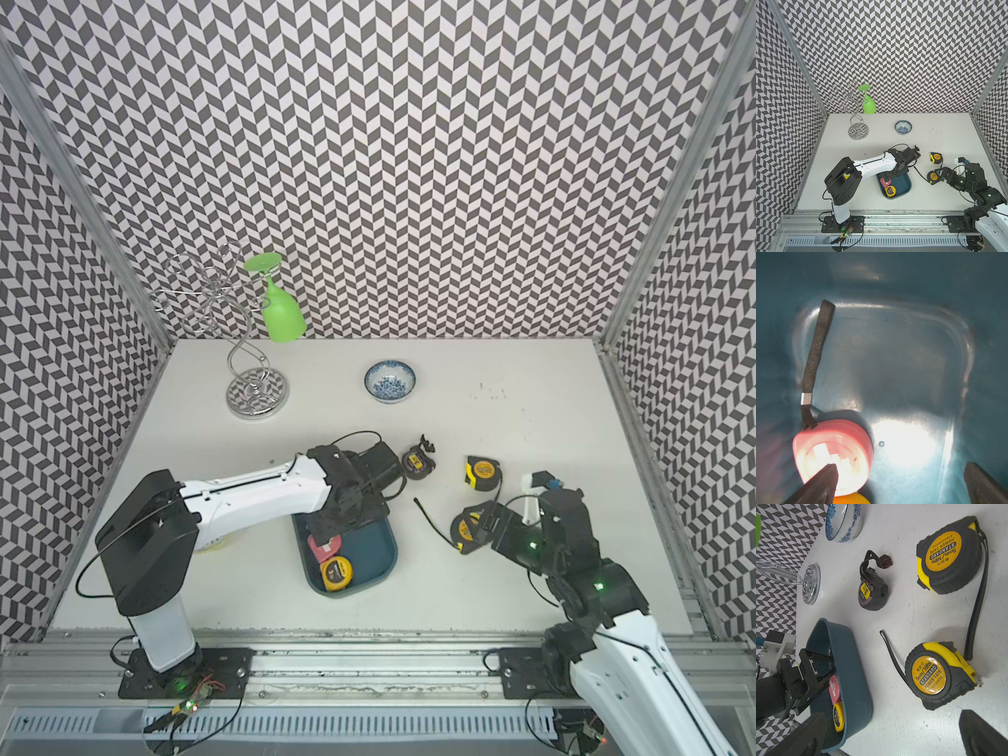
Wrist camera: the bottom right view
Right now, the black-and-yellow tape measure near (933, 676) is 7.5 centimeters from the gripper tips.
